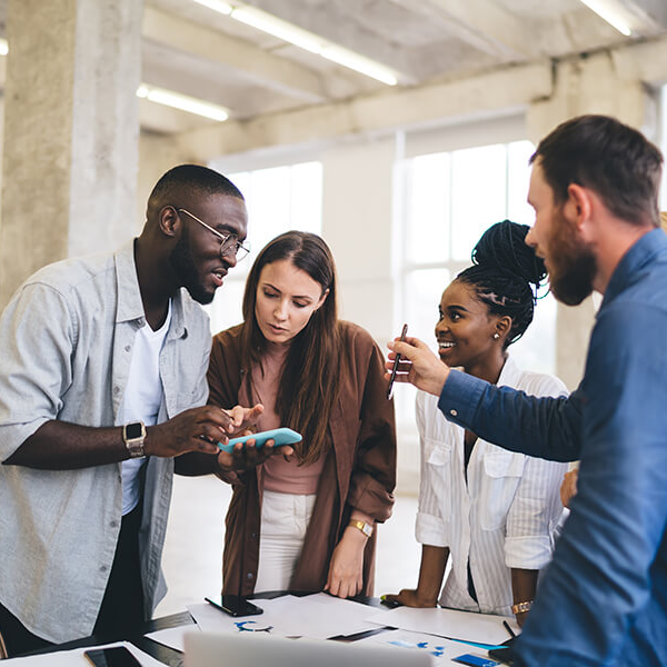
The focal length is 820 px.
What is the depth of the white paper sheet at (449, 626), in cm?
183.4
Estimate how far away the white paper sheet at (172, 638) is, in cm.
170.7
